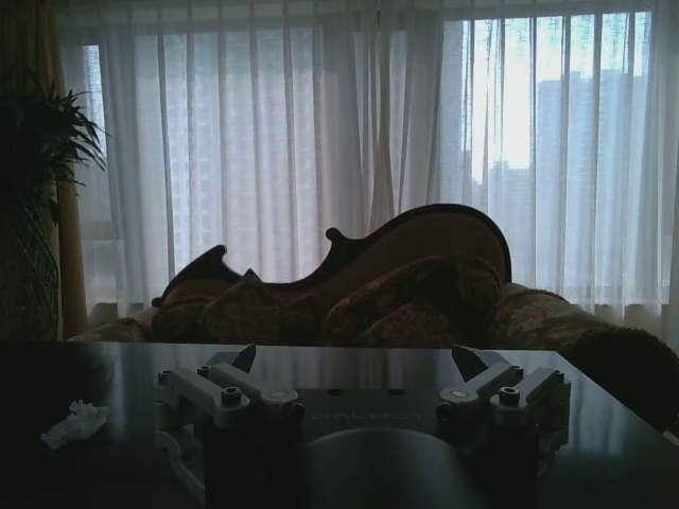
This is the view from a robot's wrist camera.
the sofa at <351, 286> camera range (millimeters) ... 1871
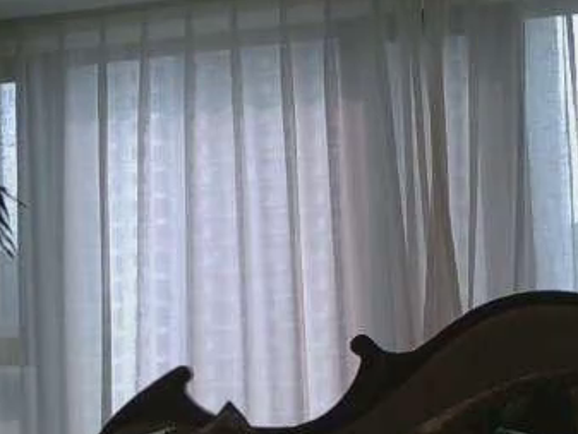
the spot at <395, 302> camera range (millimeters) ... 2481
